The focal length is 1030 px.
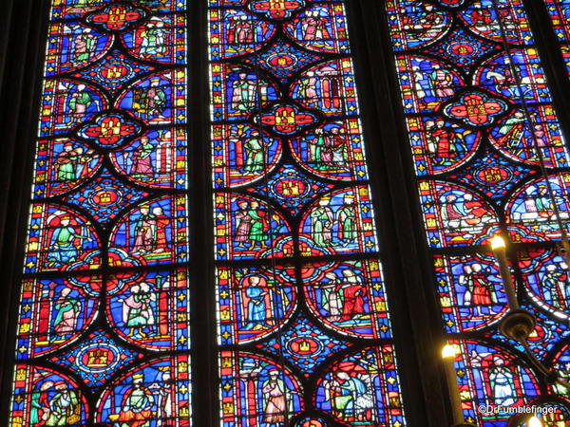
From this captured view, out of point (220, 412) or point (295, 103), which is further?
point (295, 103)

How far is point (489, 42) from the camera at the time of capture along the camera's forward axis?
9461 mm

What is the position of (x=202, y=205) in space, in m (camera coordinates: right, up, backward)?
(-0.67, 0.07, -8.38)

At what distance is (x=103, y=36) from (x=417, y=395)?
15.2ft

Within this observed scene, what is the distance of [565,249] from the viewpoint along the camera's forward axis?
5.07 metres

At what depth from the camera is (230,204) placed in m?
8.43

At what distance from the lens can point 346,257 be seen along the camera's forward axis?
8.10 meters

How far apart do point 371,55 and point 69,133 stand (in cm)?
275

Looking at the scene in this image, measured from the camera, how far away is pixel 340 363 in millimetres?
7570

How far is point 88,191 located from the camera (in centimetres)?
860

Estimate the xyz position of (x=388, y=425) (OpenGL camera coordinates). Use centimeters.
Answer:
(73, -150, -728)

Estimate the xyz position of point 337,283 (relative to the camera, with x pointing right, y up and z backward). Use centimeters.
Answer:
(41, -54, -799)

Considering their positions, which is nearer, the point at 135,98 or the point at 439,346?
the point at 439,346

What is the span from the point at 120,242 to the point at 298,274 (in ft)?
4.83

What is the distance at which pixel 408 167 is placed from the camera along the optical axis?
28.0 feet

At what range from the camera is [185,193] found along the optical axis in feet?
27.9

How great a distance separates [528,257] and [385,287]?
116 cm

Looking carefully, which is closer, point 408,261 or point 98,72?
point 408,261

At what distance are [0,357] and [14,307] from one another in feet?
1.60

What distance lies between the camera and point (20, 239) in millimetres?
8242

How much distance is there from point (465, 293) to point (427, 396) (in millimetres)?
1007
